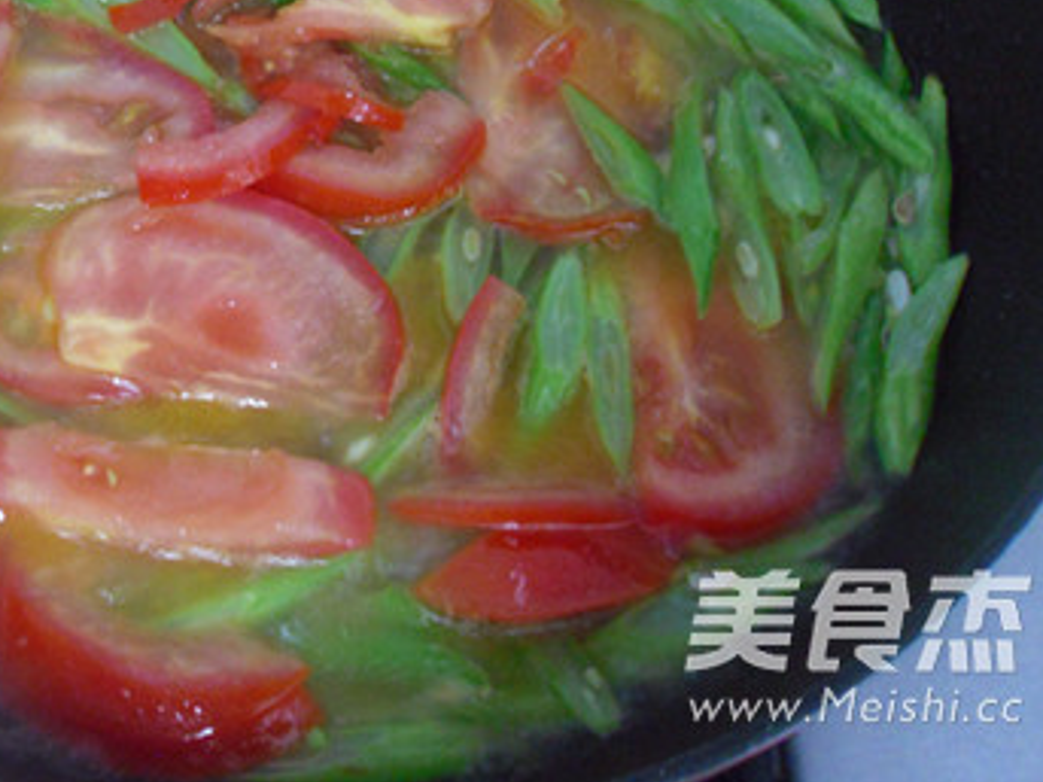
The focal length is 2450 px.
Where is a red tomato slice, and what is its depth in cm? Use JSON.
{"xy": [171, 494], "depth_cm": 38.5}
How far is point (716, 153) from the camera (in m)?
0.421
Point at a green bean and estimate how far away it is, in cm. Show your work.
Position in the image: (849, 278)
Edges: (816, 403), (880, 168)
Apparent size = √((880 − 816)² + (403 − 168)²) = 244 px
Actual size ≈ 4.1 cm
Depth = focal length × actual size ÷ apparent size = 2450 × 4.1 ÷ 244 = 41.2 cm
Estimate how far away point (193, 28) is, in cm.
42.8
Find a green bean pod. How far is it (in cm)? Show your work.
Position in the image: (746, 220)
Edges: (722, 92), (764, 327)
Apparent size = √((764 − 722)² + (327 − 92)²) = 239 px
Actual size ≈ 4.0 cm
Depth = focal length × actual size ÷ apparent size = 2450 × 4.0 ÷ 239 = 41.0 cm
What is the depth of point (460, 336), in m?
0.396
